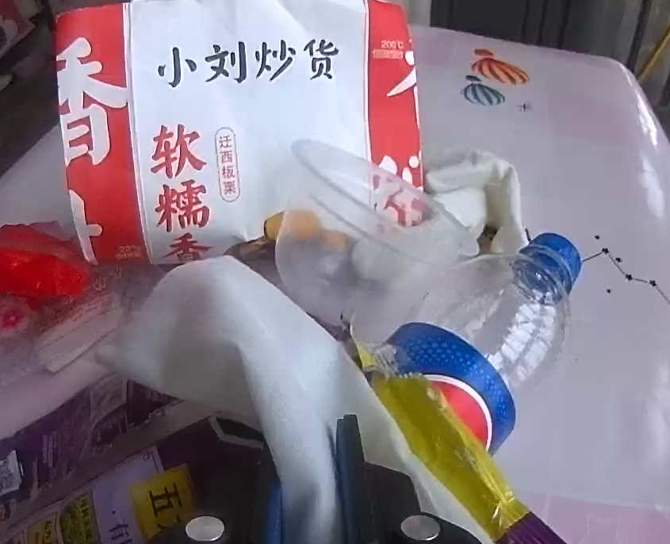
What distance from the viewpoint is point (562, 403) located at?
20.4 centimetres

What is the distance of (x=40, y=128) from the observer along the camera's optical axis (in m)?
1.384

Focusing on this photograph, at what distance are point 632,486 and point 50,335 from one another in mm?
300

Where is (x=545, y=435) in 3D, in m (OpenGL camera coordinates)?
(0.095, -0.071, -0.195)

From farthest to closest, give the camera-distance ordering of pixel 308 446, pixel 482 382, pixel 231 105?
1. pixel 231 105
2. pixel 482 382
3. pixel 308 446

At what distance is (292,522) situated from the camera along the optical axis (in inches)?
3.32

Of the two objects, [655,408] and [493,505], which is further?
[655,408]

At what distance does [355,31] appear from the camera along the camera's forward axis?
214 millimetres

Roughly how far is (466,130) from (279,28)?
0.209m

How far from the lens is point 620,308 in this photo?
240mm

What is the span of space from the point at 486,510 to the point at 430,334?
6.8 centimetres

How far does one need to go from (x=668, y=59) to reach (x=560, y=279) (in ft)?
4.689

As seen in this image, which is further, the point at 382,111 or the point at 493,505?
the point at 382,111

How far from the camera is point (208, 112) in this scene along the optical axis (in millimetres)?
202

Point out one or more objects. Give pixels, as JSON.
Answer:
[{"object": "clear bottle", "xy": [527, 310]}]

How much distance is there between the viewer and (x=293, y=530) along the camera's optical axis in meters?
0.083

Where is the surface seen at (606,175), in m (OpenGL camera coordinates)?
(0.205, 0.077, -0.324)

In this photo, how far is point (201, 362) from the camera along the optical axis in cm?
12.4
